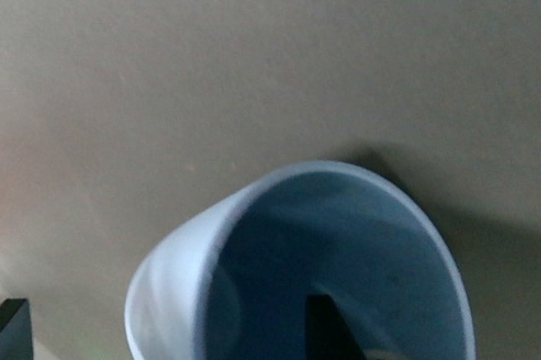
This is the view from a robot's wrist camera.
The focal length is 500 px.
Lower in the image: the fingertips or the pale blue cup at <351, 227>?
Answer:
the fingertips
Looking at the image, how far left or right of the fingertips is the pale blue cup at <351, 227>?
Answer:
5.4 cm right
